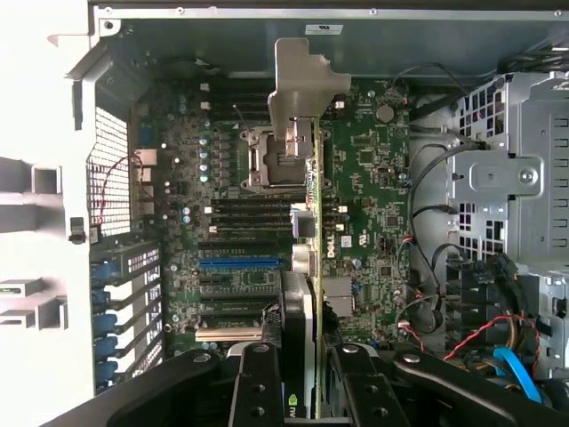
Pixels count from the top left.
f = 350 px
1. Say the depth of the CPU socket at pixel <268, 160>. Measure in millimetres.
396mm or so.
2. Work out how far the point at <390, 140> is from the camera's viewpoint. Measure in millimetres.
Roughly 402mm from the viewpoint.
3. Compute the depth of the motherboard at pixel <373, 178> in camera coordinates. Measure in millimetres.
The depth is 403mm.
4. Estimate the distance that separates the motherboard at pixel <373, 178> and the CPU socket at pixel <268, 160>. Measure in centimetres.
That's roughly 12.3cm.
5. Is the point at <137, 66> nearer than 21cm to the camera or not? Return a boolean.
false
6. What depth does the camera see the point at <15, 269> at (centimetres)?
Maybe 40.7cm.
